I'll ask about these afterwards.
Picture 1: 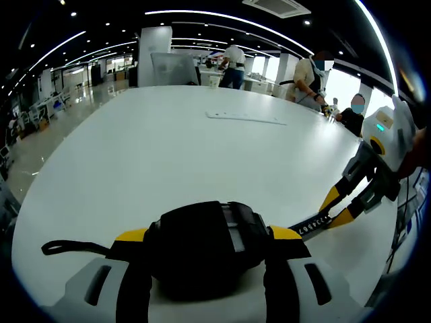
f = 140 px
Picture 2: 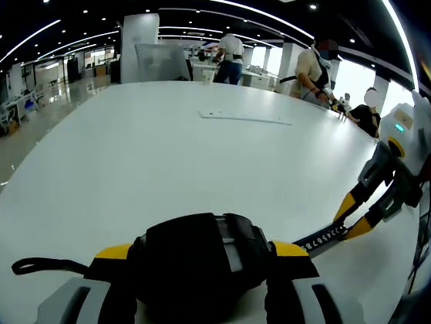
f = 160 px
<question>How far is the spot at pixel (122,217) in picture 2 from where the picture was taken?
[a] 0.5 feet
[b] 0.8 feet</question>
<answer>a</answer>
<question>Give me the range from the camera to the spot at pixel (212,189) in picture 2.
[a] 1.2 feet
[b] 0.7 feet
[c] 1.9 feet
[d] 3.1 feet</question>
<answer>b</answer>
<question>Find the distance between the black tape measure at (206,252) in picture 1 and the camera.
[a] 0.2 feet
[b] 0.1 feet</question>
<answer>a</answer>
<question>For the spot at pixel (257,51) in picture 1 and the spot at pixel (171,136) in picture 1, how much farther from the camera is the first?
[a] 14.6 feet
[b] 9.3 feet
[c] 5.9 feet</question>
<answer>a</answer>
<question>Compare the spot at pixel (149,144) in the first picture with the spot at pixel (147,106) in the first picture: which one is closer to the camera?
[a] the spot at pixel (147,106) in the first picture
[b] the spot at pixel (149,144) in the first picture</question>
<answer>b</answer>
